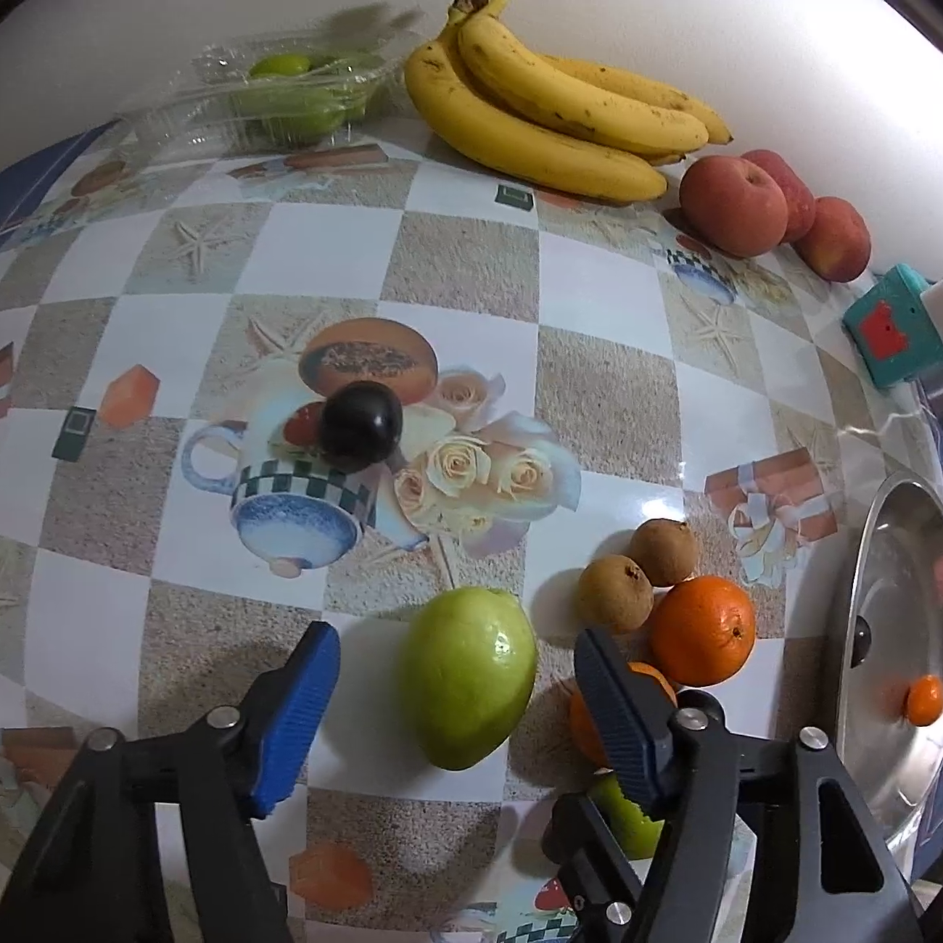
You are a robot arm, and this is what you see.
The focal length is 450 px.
What gripper opening do I need for the green pear at (467, 659)? Use meters. Leave out the unit.
0.037
From the camera, how far is the green pear at (467, 659)? Use meters. Leave out the unit.
0.108
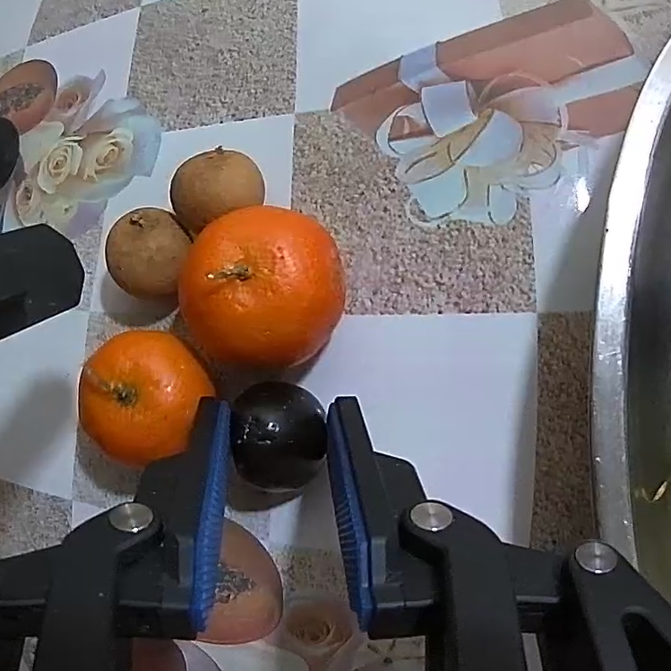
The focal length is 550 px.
What gripper opening do I need for the small orange at (262, 277)? Use meters. Leave out the unit.
0.038
From the camera, how far is the small orange at (262, 277)? Use meters. Leave out the unit.
0.118
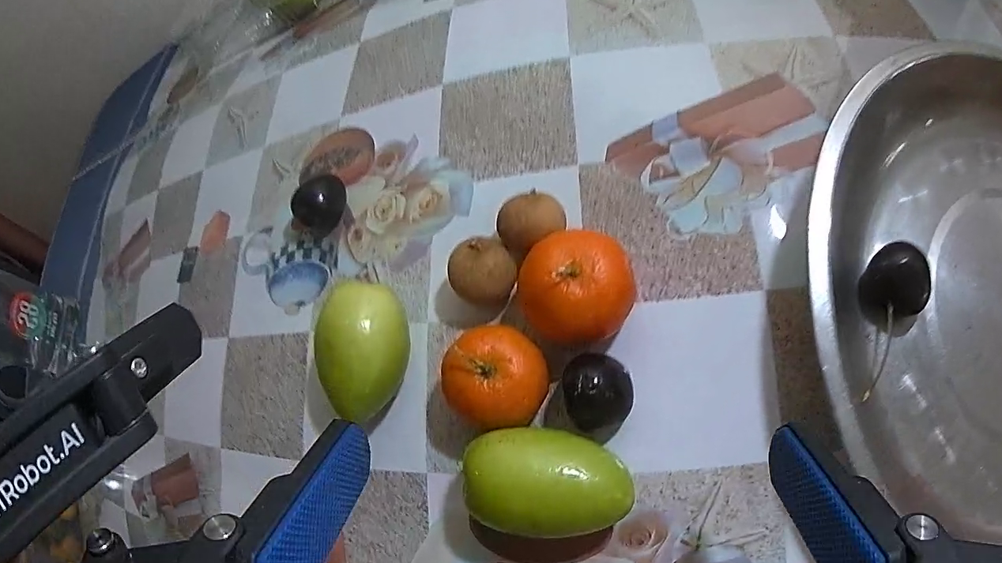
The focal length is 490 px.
From the camera, how far is the green mango at (539, 483)? Use meters. Leave out the unit.
0.133
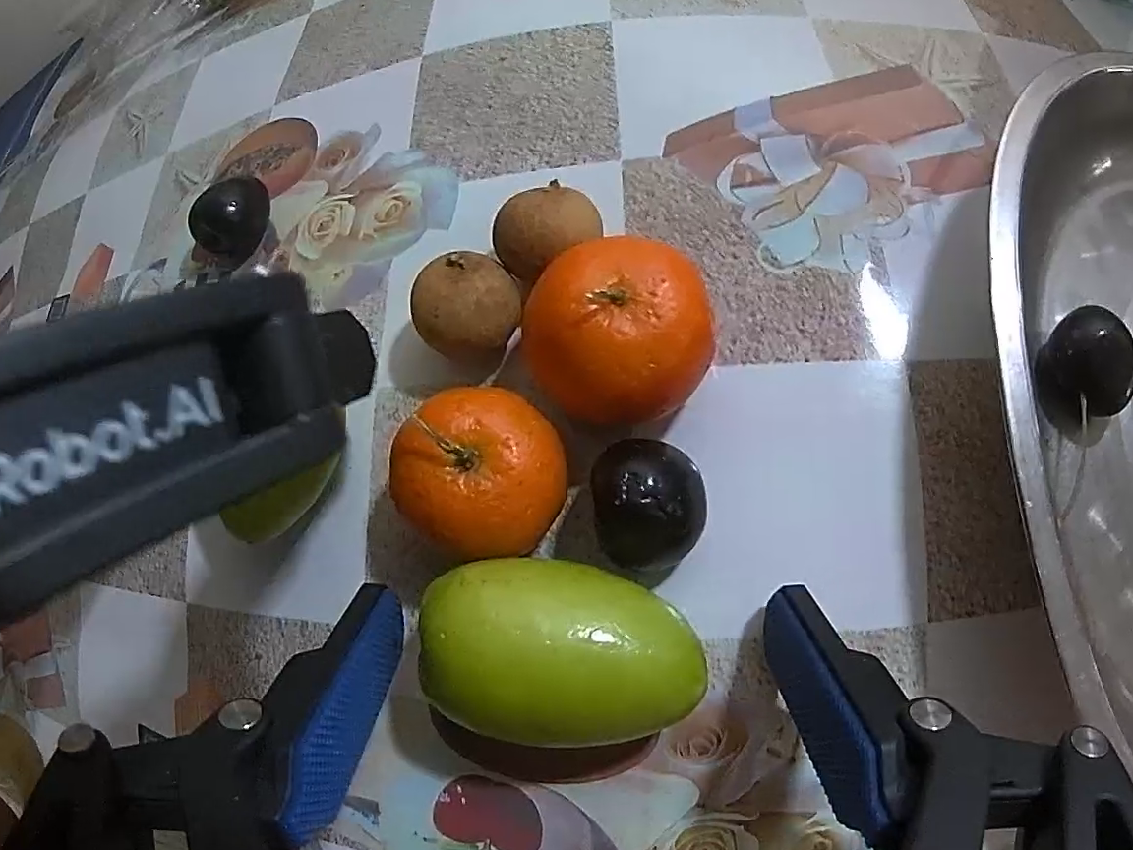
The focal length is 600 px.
From the camera, how far is the small orange at (474, 463)? Use meters. Leave out the unit.
0.112
